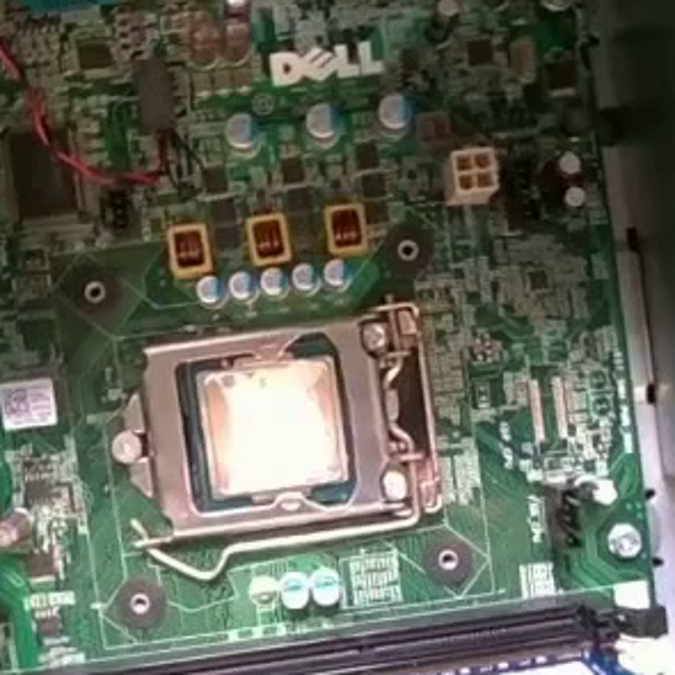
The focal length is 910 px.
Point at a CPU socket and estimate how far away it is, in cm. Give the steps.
Pixel: (291, 431)
Endpoints: (130, 470), (432, 417)
Size in the image = sqrt((432 - 130)**2 + (470 - 417)**2) = 307 px
Actual size ~ 7.3 cm
Distance from the camera = focal length * actual size / size in the image = 910 * 7.3 / 307 = 21.6 cm
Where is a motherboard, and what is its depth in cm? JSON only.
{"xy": [193, 248], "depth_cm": 20.8}
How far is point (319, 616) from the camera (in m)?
0.219
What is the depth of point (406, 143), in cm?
21.4
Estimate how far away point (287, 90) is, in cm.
21.3
